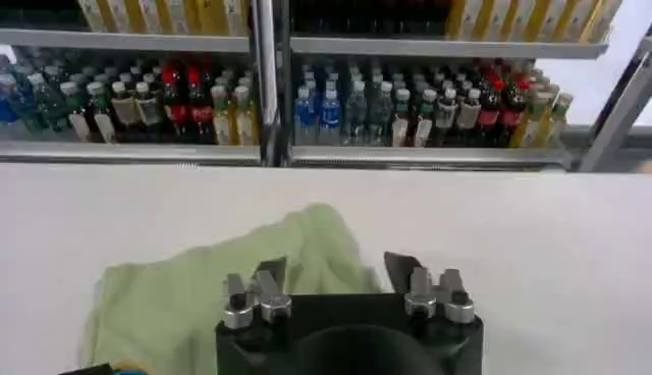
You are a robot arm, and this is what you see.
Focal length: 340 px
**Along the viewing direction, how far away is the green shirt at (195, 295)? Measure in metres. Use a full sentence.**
Along the camera's viewing axis, the green shirt at (195, 295) is 0.211 metres out.

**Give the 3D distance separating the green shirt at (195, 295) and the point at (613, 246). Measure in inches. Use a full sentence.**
The distance separating the green shirt at (195, 295) and the point at (613, 246) is roughly 12.2 inches.

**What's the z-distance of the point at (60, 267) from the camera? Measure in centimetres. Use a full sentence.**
From where the picture was taken, the point at (60, 267) is about 22.3 centimetres away.

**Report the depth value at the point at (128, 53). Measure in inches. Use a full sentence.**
The point at (128, 53) sits 44.4 inches from the camera.

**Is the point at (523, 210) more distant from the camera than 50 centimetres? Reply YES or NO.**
NO

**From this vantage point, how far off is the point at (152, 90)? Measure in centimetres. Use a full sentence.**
Seen from the camera, the point at (152, 90) lies at a depth of 100.5 centimetres.

